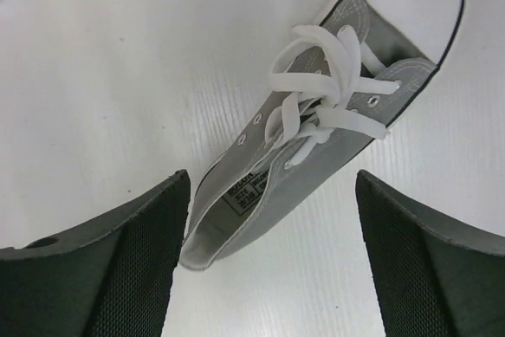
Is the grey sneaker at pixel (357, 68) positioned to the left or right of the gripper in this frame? right
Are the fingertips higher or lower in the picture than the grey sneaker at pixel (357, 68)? lower
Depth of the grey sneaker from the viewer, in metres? ~0.190 m
